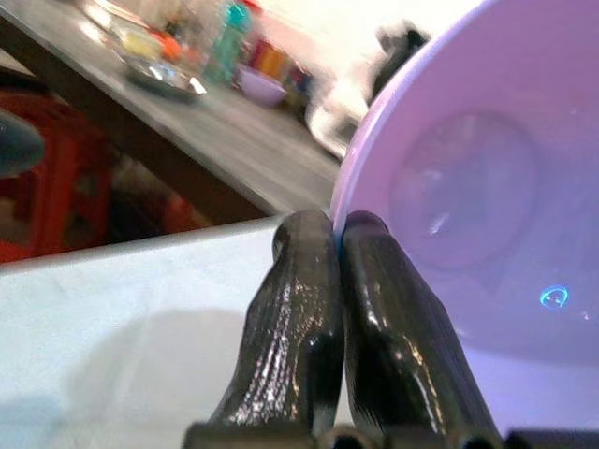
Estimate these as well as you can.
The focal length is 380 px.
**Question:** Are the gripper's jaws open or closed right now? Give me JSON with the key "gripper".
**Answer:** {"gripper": "closed"}

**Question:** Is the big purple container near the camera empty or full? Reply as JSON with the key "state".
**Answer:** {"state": "empty"}

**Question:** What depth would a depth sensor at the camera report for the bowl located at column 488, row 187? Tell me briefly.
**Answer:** I'd estimate 14.1 centimeters.

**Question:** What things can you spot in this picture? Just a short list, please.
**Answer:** Purple bowl, black gripper fingers, white tabletop, grey counter with assorted items, red plastic stool

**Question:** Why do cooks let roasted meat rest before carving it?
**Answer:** Resting lets the juices settle back through the meat, so less runs out when it is cut.

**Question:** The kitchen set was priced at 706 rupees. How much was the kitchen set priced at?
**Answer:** 706 rupees

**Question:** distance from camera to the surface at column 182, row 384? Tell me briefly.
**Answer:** About 15.9 centimeters from the camera.

